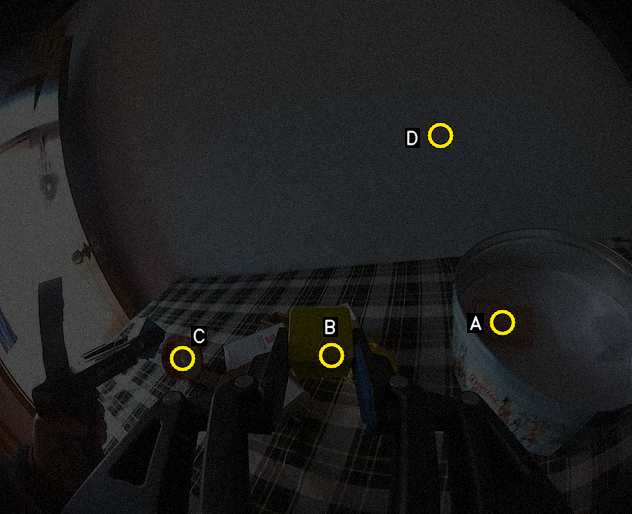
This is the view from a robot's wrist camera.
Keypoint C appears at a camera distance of 24.0 centimetres.
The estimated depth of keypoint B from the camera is 10.1 centimetres.
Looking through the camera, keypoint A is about 18.1 centimetres away.
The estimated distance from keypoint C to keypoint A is 34.6 centimetres.
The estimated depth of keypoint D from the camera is 26.2 centimetres.
